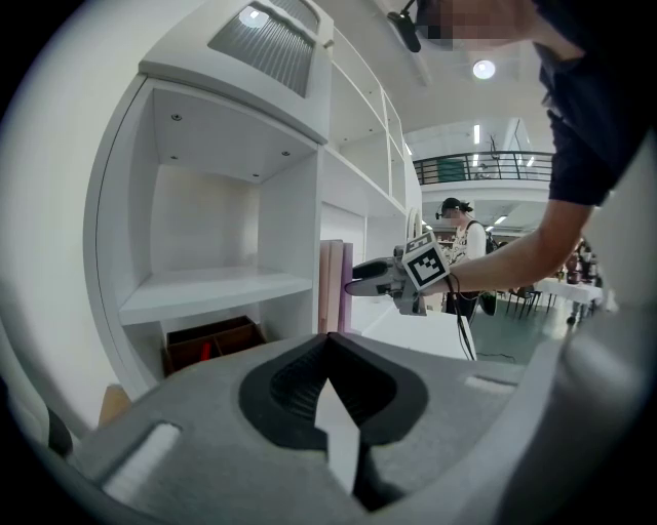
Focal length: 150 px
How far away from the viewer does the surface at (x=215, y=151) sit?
8.2in
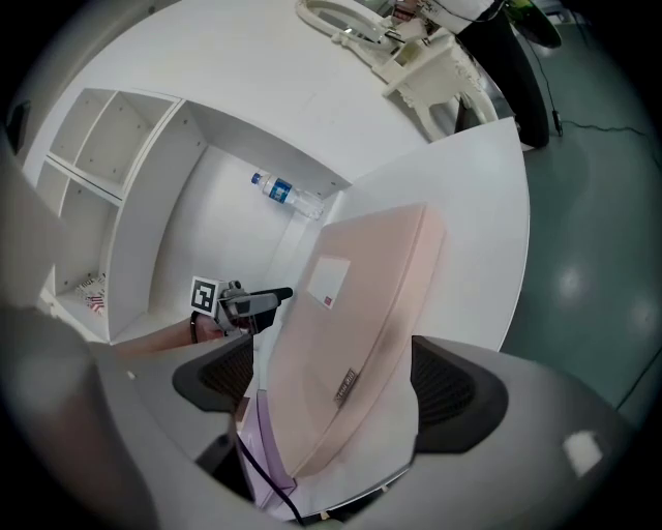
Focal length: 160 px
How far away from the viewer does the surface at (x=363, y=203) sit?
11.8in
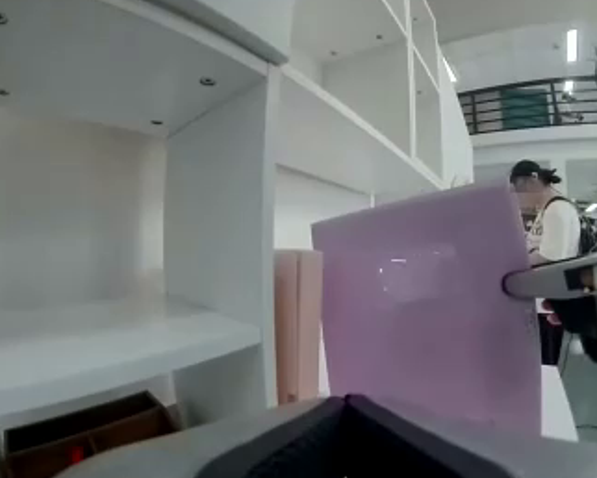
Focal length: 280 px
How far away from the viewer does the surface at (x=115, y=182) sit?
14.5in
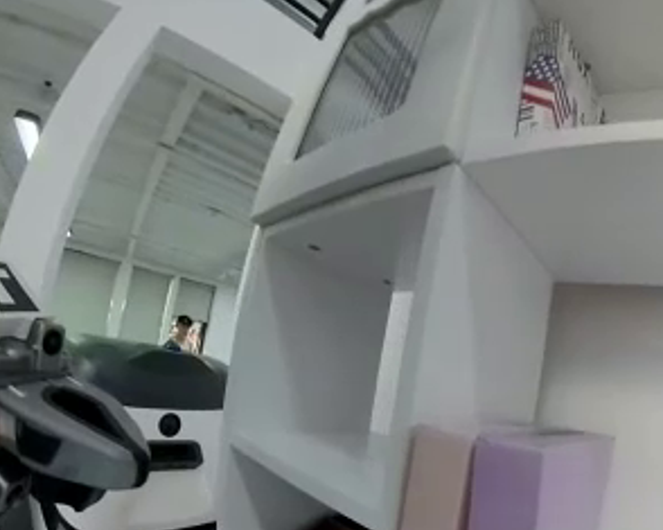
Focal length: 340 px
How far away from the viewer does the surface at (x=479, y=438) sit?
5.6in
